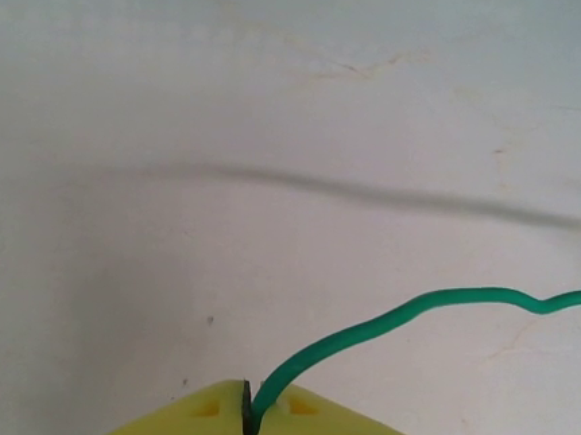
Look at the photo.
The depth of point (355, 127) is 152mm.
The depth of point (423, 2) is 165mm.
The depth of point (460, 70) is 165mm.
